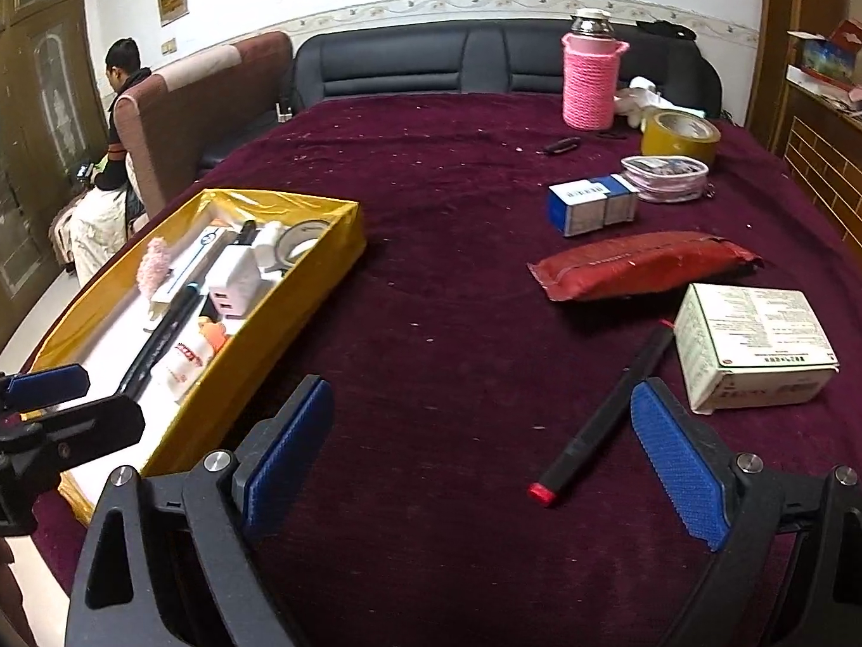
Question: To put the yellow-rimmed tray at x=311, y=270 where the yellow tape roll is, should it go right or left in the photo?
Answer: right

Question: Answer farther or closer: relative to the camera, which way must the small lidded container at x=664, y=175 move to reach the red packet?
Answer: closer

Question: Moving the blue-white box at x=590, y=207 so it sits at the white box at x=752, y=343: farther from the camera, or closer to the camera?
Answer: closer

